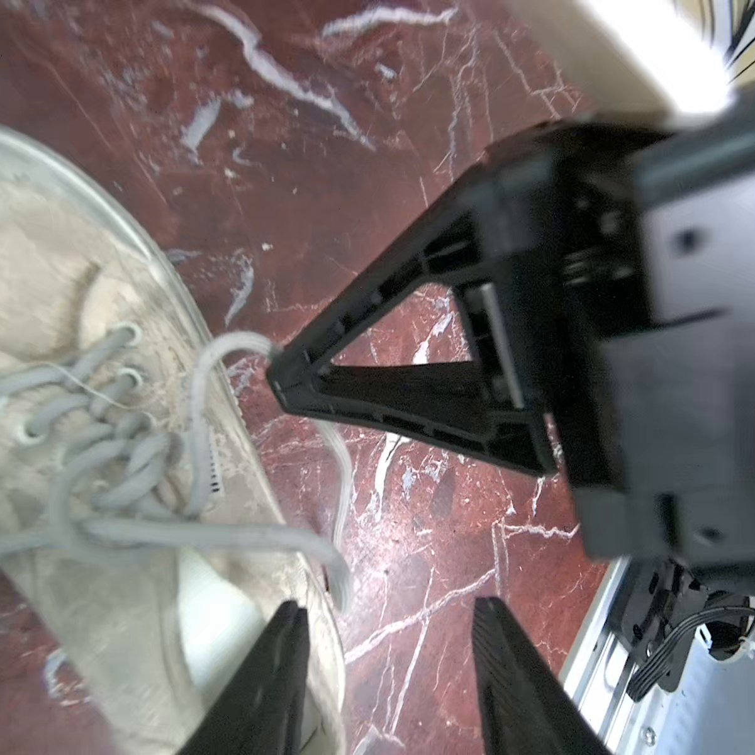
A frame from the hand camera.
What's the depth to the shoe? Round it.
approx. 0.15 metres
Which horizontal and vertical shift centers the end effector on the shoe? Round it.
0.13 metres left; 0.04 metres up
